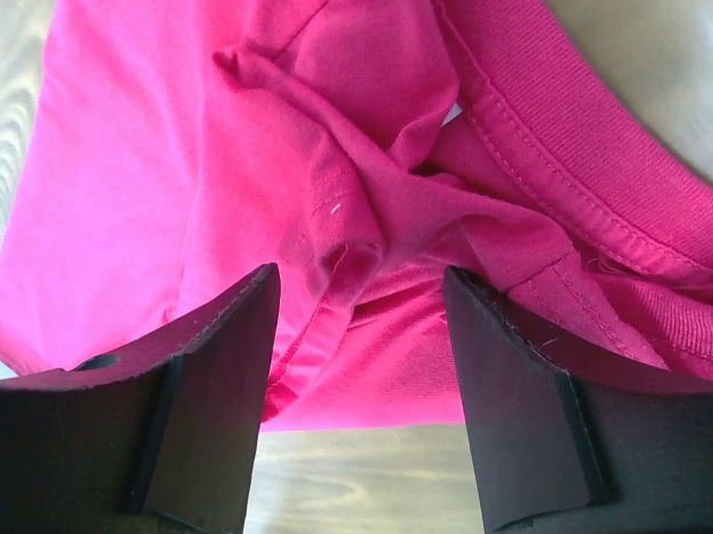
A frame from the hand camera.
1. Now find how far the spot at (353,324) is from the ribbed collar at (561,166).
About 8.3 cm.
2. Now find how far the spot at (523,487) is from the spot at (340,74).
About 9.7 cm.
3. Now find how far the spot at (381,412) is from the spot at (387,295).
About 6.9 cm.
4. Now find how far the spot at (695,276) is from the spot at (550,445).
About 6.3 cm.
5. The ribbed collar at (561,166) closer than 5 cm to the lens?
No.
